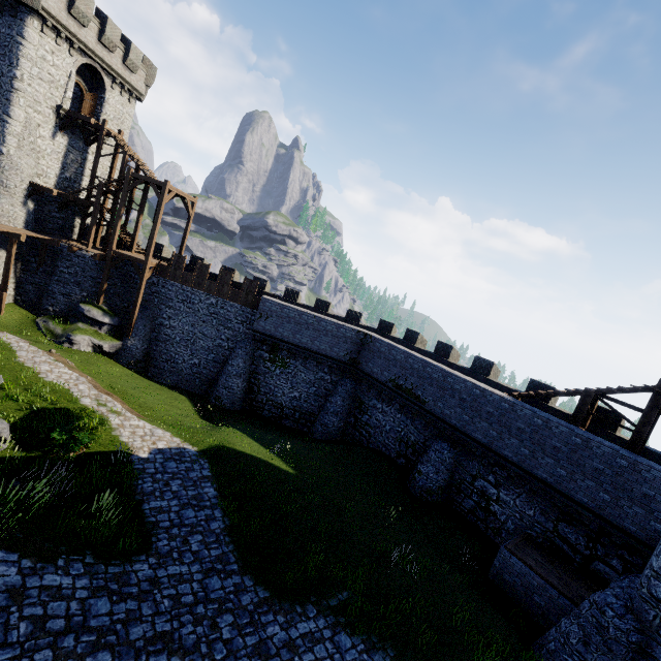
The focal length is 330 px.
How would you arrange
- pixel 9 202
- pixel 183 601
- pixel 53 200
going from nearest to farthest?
pixel 183 601
pixel 9 202
pixel 53 200

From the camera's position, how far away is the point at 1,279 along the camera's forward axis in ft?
74.1

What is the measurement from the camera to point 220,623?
8367mm

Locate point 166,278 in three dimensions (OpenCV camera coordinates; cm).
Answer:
(-1267, -404, 2558)

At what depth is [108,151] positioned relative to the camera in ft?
97.7

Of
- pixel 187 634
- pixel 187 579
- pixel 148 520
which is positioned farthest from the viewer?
pixel 148 520

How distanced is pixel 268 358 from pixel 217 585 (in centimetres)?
1685

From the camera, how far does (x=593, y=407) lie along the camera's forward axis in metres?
15.3

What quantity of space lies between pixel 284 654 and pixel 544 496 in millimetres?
12410

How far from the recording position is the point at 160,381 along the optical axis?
87.5 feet

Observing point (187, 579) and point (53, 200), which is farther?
point (53, 200)

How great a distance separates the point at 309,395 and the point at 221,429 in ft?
25.3

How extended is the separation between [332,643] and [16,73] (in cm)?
3516

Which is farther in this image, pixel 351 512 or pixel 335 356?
pixel 335 356

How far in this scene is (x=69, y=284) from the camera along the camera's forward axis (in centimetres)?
2512

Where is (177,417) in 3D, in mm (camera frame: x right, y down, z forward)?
(-9122, 5190, 19656)

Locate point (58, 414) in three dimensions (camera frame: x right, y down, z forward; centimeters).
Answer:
(-1156, 358, 1404)

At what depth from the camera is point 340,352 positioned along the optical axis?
2408cm

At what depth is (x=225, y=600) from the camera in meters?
9.00

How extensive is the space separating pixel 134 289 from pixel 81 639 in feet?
78.4

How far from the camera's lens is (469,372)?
21.6 meters

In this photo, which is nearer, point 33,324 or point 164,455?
point 164,455

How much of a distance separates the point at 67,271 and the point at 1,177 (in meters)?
6.98
